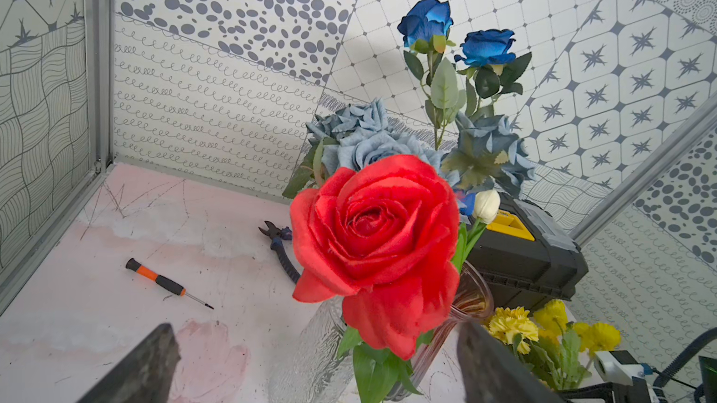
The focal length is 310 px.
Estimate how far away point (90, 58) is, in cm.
53.3
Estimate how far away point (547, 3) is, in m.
0.56
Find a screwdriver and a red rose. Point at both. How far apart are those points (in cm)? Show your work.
Screwdriver: pixel (135, 266), depth ≈ 47.1 cm
Red rose: pixel (374, 227), depth ≈ 14.1 cm
Offset in the image plane ≈ 32.1 cm
Depth offset = 47.1 − 14.1 = 33.0 cm
Distance = √(offset in the image plane² + depth offset²) = √(32.1² + 33.0²) = 46.0 cm
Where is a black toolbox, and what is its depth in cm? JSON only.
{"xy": [533, 271], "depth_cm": 61.1}
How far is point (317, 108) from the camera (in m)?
0.64
